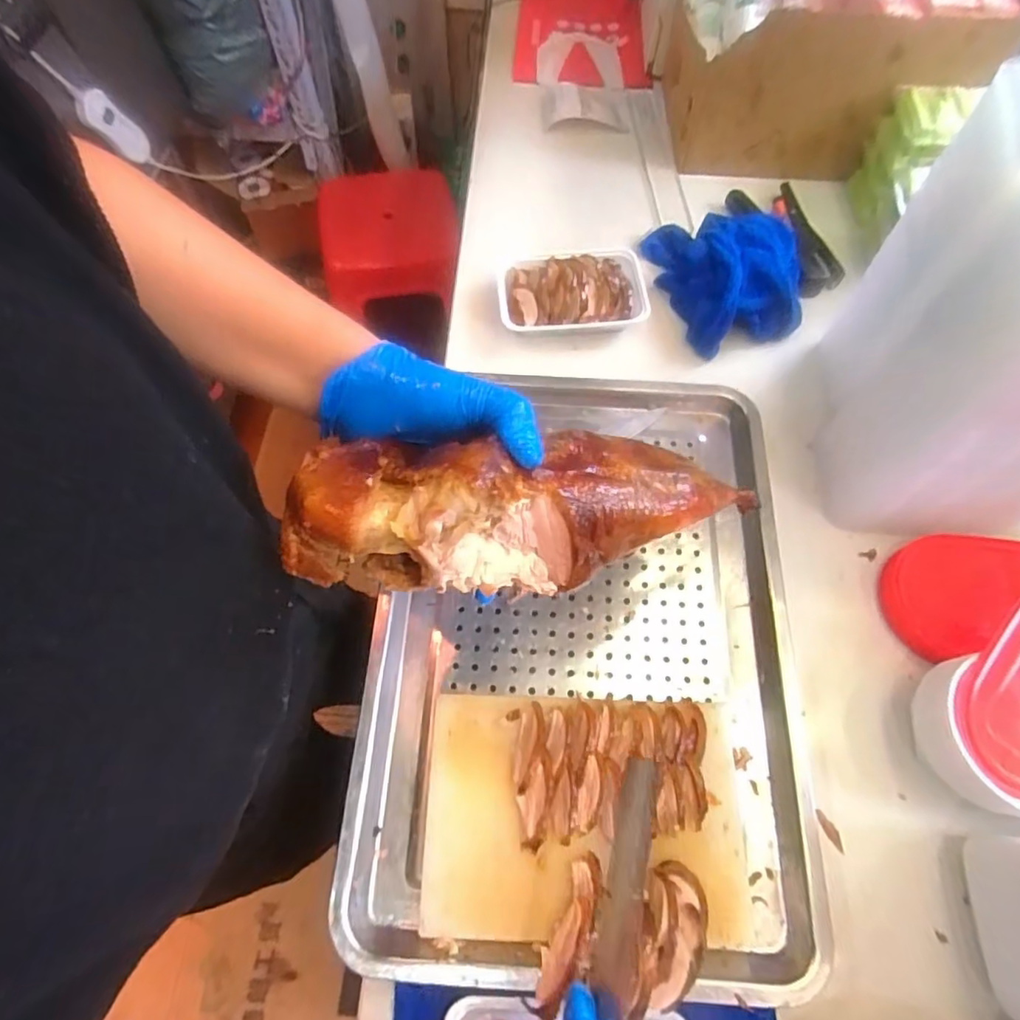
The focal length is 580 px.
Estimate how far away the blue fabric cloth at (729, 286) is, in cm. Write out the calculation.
Opposite edges: (639, 254), (798, 255)
Actual size ~ 18.1 cm
Size in pixels = sqrt((798 - 639)**2 + (255 - 254)**2) = 159 px
Distance from the camera = focal length * actual size / size in pixels = 580 * 18.1 / 159 = 66.0 cm
